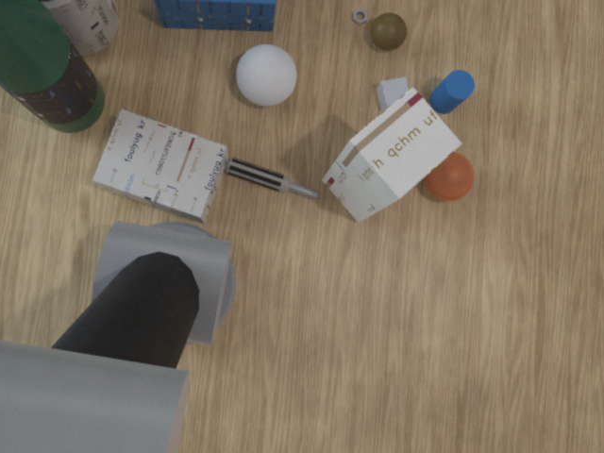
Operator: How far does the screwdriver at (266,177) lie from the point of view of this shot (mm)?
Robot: 736
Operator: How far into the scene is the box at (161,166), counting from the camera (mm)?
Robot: 683
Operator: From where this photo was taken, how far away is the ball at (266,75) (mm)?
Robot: 699
